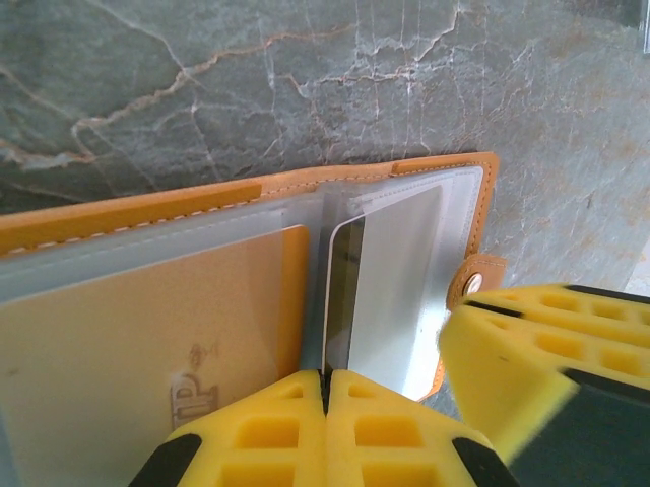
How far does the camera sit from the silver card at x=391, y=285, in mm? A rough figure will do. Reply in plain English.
That's 113 millimeters.
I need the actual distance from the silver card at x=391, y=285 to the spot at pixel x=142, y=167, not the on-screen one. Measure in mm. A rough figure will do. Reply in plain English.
~73 millimeters
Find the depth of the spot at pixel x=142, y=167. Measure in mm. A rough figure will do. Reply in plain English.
The spot at pixel x=142, y=167 sits about 65 millimeters away.
